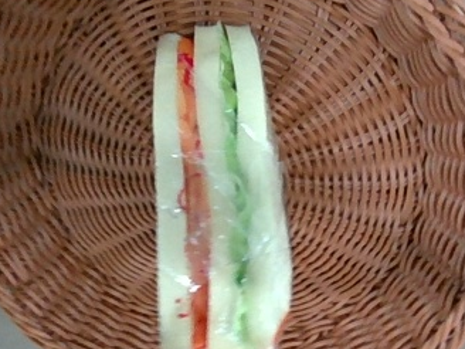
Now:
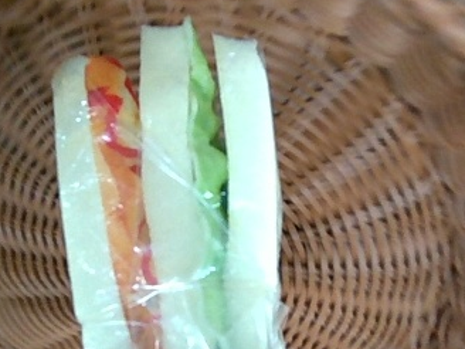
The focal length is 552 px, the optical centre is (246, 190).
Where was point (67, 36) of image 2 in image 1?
[140, 2]
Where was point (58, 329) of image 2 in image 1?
[121, 232]
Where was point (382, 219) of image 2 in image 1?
[370, 143]
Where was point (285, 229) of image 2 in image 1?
[298, 148]
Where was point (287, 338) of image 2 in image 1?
[297, 238]
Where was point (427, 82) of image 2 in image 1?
[400, 37]
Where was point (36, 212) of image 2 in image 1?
[110, 137]
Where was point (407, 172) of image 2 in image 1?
[389, 107]
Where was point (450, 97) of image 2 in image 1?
[415, 46]
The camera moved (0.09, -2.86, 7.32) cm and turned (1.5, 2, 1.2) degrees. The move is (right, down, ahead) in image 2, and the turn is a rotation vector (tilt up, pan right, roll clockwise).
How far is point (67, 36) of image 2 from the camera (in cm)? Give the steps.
Same point in image 1: (140, 2)
Lens distortion: small
Corrected for the turn = (140, 2) rotated by (-1.5, -2, -1.2) degrees = (117, 19)
Parallax in x = 117 - 67 = 50 px
Pixels from centre = 117 - 246 = -129 px
Depth = (focal length · move right - pixels from centre · move ahead) / parallax = (552 · 0.09 - (-129) · 7.32) / 50 = (49.68 - (-944.28)) / 50 = 993.96 / 50 = 19.9 cm
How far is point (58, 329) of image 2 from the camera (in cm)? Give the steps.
Same point in image 1: (121, 232)
Lens distortion: small
Corrected for the turn = (121, 232) rotated by (-1.5, -2, -1.2) degrees = (101, 250)
Parallax in y = 250 - 329 = -79 px
Pixels from centre = 250 - 190 = 60 px
Depth = (focal length · move down - pixels from centre · move ahead) / parallax = (552 · (-2.86) - 60 · 7.32) / (-79) = (-1578.72 - 439.2) / (-79) = -2017.92 / (-79) = 25.5 cm
